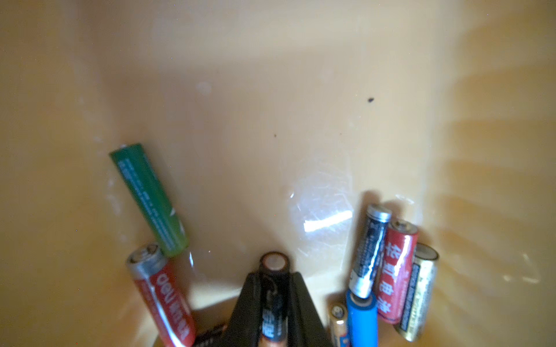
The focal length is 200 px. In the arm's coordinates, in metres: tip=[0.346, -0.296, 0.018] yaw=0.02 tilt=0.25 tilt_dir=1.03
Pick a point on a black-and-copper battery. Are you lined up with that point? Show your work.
Black-and-copper battery: at (274, 267)
Going straight down, the gripper lands at: (275, 280)
Offset right in the picture ≈ -0.002 m
Offset up in the picture ≈ 0.015 m
Picture right, in the arm's axes = (cos(yaw), sin(yaw)) = (cos(0.02), sin(0.02)) = (1.000, 0.020)
Picture up, in the arm's axes = (-sin(yaw), cos(yaw)) = (-0.020, 1.000)
Move = offset right × picture right + offset up × picture up = -0.002 × (1.000, 0.020) + 0.015 × (-0.020, 1.000) = (-0.002, 0.015) m
Goal = tip + move = (0.346, -0.296) + (-0.002, 0.015) = (0.344, -0.281) m
Length of the move = √((-0.002)² + 0.015²) = 0.015 m
Lined up (within 0.02 m)? 0.015 < 0.02, so yes
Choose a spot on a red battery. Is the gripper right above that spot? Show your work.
Red battery: at (160, 297)
Going straight down, the gripper lands at: (275, 280)
Offset right in the picture ≈ -0.049 m
Offset up in the picture ≈ 0.004 m
Picture right, in the arm's axes = (cos(yaw), sin(yaw)) = (cos(0.02), sin(0.02)) = (1.000, 0.020)
Picture up, in the arm's axes = (-sin(yaw), cos(yaw)) = (-0.020, 1.000)
Move = offset right × picture right + offset up × picture up = -0.049 × (1.000, 0.020) + 0.004 × (-0.020, 1.000) = (-0.049, 0.003) m
Goal = tip + move = (0.346, -0.296) + (-0.049, 0.003) = (0.297, -0.293) m
Length of the move = √((-0.049)² + 0.003²) = 0.049 m
Lined up (within 0.02 m)? 0.049 ≥ 0.02, so no
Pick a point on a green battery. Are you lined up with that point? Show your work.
Green battery: at (148, 200)
Going straight down, the gripper lands at: (275, 280)
Offset right in the picture ≈ -0.049 m
Offset up in the picture ≈ 0.044 m
Picture right, in the arm's axes = (cos(yaw), sin(yaw)) = (cos(0.02), sin(0.02)) = (1.000, 0.020)
Picture up, in the arm's axes = (-sin(yaw), cos(yaw)) = (-0.020, 1.000)
Move = offset right × picture right + offset up × picture up = -0.049 × (1.000, 0.020) + 0.044 × (-0.020, 1.000) = (-0.050, 0.043) m
Goal = tip + move = (0.346, -0.296) + (-0.050, 0.043) = (0.296, -0.253) m
Length of the move = √((-0.050)² + 0.043²) = 0.066 m
Lined up (within 0.02 m)? 0.066 ≥ 0.02, so no
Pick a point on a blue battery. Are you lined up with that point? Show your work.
Blue battery: at (361, 318)
Going straight down, the gripper lands at: (275, 280)
Offset right in the picture ≈ 0.041 m
Offset up in the picture ≈ -0.016 m
Picture right, in the arm's axes = (cos(yaw), sin(yaw)) = (cos(0.02), sin(0.02)) = (1.000, 0.020)
Picture up, in the arm's axes = (-sin(yaw), cos(yaw)) = (-0.020, 1.000)
Move = offset right × picture right + offset up × picture up = 0.041 × (1.000, 0.020) + (-0.016) × (-0.020, 1.000) = (0.041, -0.015) m
Goal = tip + move = (0.346, -0.296) + (0.041, -0.015) = (0.387, -0.311) m
Length of the move = √(0.041² + (-0.015)²) = 0.044 m
Lined up (within 0.02 m)? 0.044 ≥ 0.02, so no
